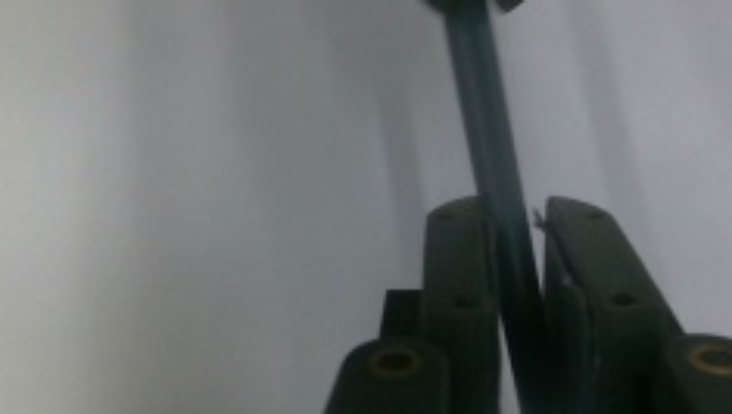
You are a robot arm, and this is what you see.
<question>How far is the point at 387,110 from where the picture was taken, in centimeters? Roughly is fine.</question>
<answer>That's 17cm.</answer>
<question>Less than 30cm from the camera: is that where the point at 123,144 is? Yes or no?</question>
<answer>Yes.</answer>
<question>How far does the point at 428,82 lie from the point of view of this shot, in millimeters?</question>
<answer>Somewhere near 167mm.</answer>
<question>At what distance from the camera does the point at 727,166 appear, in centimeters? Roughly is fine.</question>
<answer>Estimated at 15cm.</answer>
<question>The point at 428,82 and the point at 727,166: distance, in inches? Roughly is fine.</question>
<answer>Best guess: 3in.</answer>
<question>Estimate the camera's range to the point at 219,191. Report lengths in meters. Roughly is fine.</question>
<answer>The depth is 0.16m.</answer>
